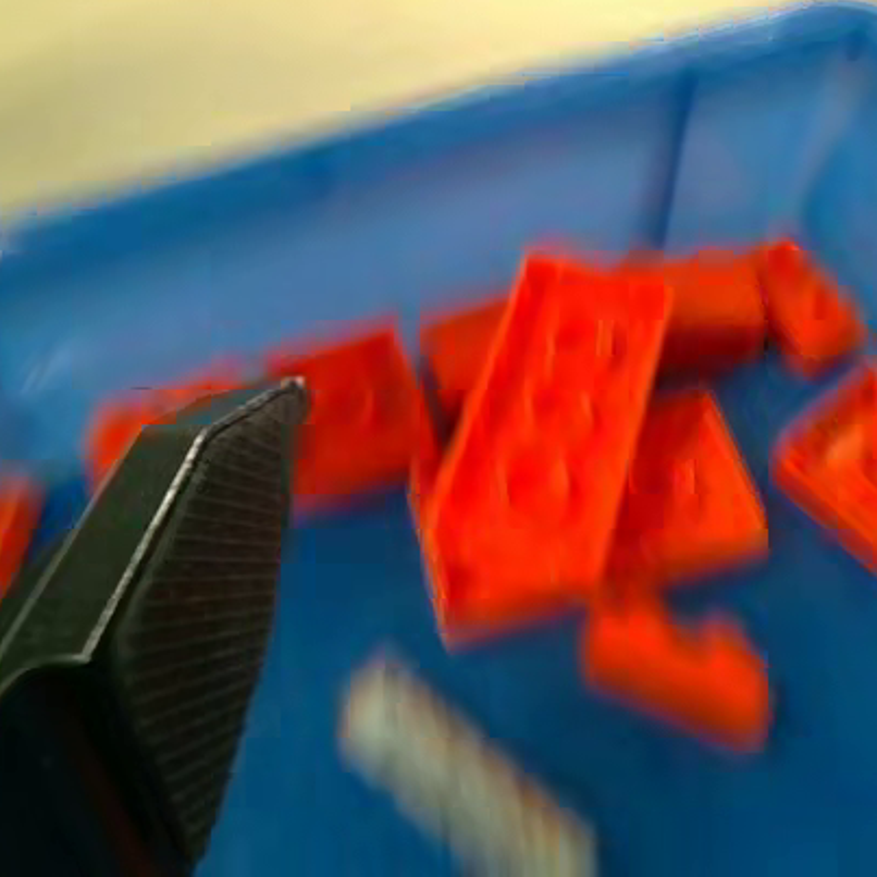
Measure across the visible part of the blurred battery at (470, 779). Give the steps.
Physical size ~ 1.8 cm
Endpoints: (427, 830), (497, 749)
Size in pixels = sqrt((497 - 427)**2 + (830 - 749)**2) = 107 px
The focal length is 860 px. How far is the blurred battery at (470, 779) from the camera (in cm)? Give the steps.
Depth = focal length * physical size / size in pixels = 860 * 1.8 / 107 = 14.5 cm
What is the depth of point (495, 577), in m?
0.143
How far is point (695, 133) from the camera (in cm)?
17.9
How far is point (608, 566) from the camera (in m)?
0.156
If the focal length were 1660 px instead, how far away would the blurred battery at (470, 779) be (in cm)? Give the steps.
Depth = focal length * physical size / size in pixels = 1660 * 1.8 / 107 = 27.9 cm
